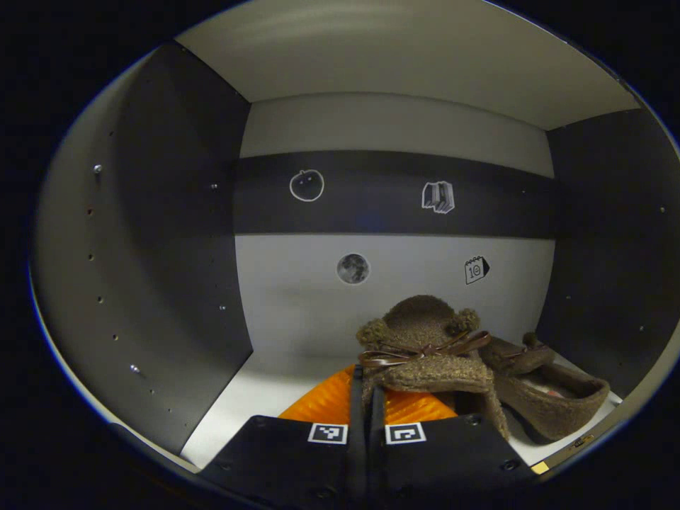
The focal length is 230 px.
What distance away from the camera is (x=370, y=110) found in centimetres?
24.2

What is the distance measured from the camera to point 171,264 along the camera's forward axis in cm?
17.0

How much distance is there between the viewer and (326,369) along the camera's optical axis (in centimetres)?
28.2

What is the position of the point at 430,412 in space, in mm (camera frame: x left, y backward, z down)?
(-35, -68, 76)

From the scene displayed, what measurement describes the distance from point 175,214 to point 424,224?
10.96 inches

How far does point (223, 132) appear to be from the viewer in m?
0.22

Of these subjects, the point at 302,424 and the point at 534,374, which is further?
the point at 534,374

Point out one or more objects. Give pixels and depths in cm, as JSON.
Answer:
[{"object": "held shoe", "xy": [428, 354], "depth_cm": 10.5}]

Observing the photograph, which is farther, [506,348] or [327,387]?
[506,348]

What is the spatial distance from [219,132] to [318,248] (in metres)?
0.21

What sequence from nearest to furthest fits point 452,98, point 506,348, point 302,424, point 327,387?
point 302,424 → point 327,387 → point 506,348 → point 452,98

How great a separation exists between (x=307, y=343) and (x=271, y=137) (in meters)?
0.34

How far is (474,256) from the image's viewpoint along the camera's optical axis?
0.864 feet

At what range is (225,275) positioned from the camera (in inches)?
10.69

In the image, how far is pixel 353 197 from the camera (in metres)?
0.27

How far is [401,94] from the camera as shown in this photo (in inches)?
9.13

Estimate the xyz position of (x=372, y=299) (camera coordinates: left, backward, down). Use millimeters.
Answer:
(-42, -287, 66)

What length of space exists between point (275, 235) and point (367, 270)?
0.426 ft
